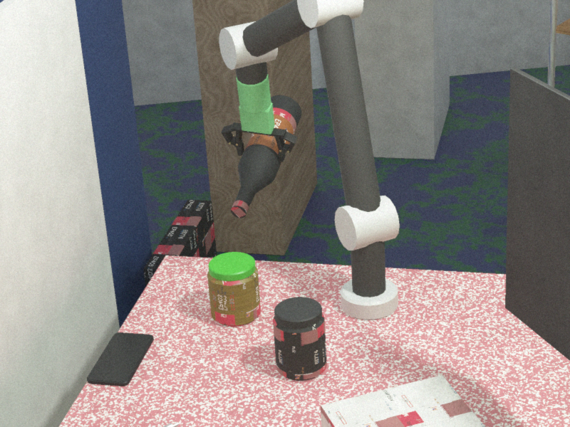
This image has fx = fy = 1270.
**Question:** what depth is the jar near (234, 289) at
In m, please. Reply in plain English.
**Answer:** From the lens, the jar near (234, 289) is about 2.13 metres away.

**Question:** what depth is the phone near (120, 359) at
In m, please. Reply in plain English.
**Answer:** From the lens, the phone near (120, 359) is about 2.08 metres away.

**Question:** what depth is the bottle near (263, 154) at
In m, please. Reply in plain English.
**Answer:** From the lens, the bottle near (263, 154) is about 2.44 metres away.

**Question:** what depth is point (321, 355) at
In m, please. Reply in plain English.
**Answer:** From the lens, point (321, 355) is about 2.01 metres away.

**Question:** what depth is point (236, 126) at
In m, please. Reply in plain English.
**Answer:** From the lens, point (236, 126) is about 2.44 metres away.

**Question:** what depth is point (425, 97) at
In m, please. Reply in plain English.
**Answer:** From the lens, point (425, 97) is about 4.35 metres away.

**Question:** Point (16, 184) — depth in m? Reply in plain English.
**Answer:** The depth of point (16, 184) is 2.03 metres.

